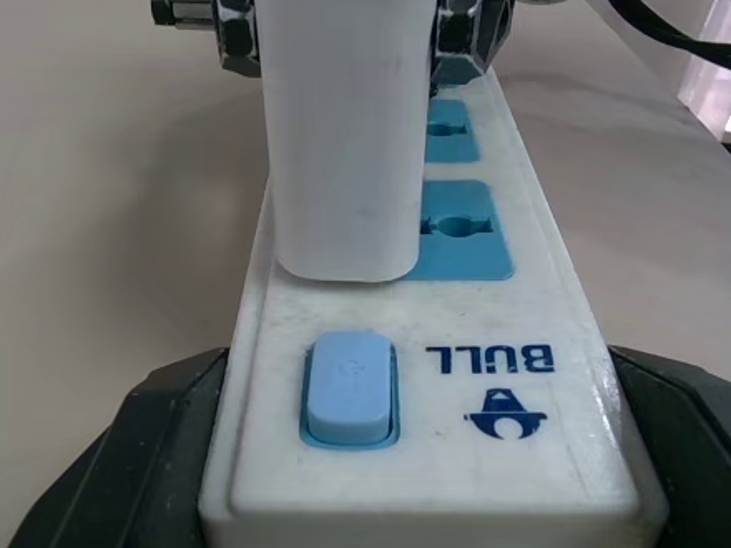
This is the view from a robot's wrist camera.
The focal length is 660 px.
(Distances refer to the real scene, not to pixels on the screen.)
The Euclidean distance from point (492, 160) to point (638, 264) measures 58 millimetres.
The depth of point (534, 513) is 75 millimetres.
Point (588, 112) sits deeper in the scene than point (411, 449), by 169 millimetres.
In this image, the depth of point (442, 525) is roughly 76 millimetres.
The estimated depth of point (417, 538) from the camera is 77 millimetres.
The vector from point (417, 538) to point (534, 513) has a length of 14 millimetres.
